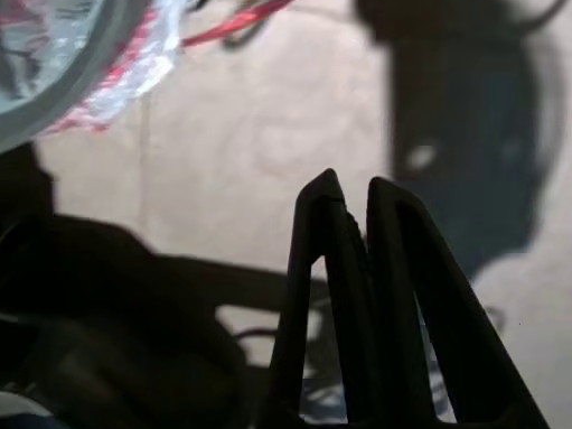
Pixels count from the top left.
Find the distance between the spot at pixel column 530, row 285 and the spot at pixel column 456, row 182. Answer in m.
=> 0.129 metres.
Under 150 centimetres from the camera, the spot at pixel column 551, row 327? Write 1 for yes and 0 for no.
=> 1
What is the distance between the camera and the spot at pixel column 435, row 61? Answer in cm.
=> 58.3 centimetres.
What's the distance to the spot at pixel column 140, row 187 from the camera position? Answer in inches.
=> 26.2 inches.
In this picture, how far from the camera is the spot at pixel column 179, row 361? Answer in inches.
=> 28.4 inches.
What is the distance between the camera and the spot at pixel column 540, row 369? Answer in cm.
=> 70.9 centimetres.
